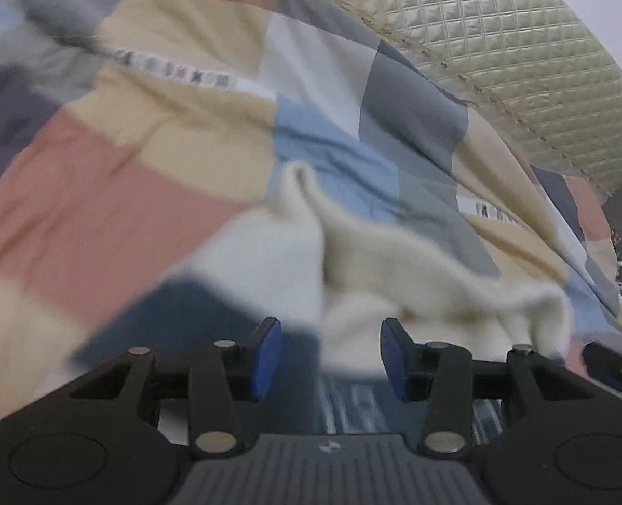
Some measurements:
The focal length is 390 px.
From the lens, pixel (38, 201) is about 246 millimetres away.
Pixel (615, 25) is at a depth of 776 millimetres.
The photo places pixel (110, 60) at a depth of 367 millimetres.
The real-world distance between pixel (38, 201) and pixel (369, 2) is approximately 816 millimetres.
